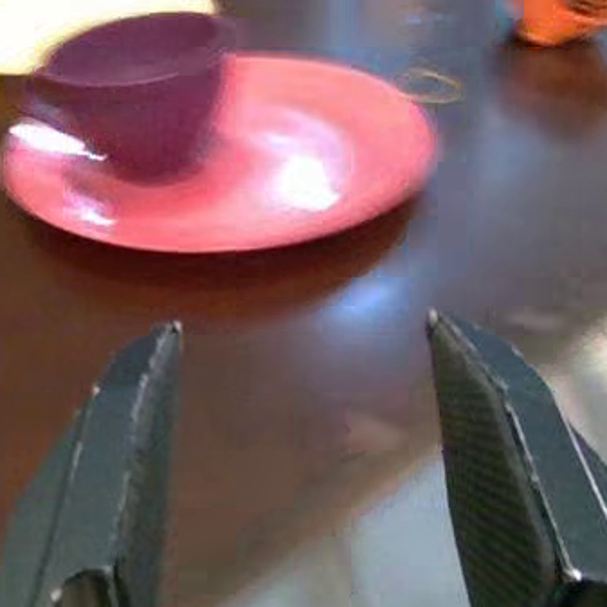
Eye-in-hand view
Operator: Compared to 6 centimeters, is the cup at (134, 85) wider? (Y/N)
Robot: Y
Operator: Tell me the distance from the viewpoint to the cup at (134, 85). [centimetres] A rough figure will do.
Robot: 32 centimeters
